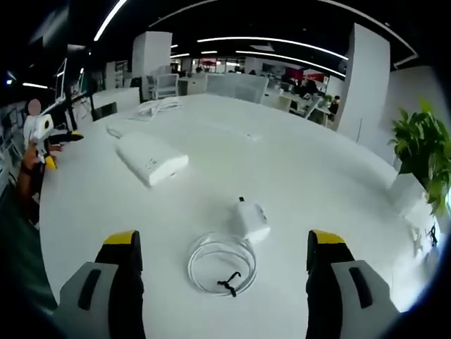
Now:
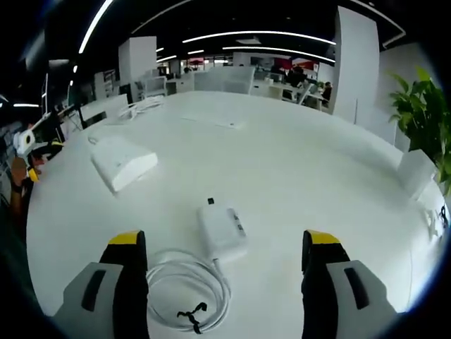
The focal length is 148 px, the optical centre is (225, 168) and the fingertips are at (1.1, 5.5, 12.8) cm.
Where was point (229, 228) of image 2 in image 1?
[257, 218]
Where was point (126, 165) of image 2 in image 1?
[163, 164]
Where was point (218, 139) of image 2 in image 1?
[238, 148]
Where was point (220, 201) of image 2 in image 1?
[248, 199]
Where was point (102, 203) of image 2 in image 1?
[136, 195]
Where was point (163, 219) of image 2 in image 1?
[200, 211]
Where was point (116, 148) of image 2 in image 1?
[147, 146]
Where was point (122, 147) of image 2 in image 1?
[153, 146]
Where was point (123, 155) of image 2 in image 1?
[157, 154]
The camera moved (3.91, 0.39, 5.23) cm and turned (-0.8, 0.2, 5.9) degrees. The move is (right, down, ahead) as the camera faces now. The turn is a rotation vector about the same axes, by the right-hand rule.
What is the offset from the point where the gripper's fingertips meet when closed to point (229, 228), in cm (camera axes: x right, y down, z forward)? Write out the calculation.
Same point in image 1: (257, 218)
Lens distortion: too large to triangulate
Depth by eye ≈ 11.1 cm
Right of the camera ≈ 0.3 cm
Down from the camera ≈ 4.8 cm
Offset = (right, down, depth) - fingertips = (0.3, 4.8, 11.1) - (1.1, 5.5, 12.8) = (-0.8, -0.7, -1.7) cm
Between the fingers? yes
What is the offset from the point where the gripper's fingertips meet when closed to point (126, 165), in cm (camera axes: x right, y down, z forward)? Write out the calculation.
Same point in image 1: (163, 164)
Lens distortion: too large to triangulate
Depth by eye ≈ 18.6 cm
Right of the camera ≈ -14.8 cm
Down from the camera ≈ -0.5 cm
Offset = (right, down, depth) - fingertips = (-14.8, -0.5, 18.6) - (1.1, 5.5, 12.8) = (-15.9, -6.0, 5.8) cm
Between the fingers? no
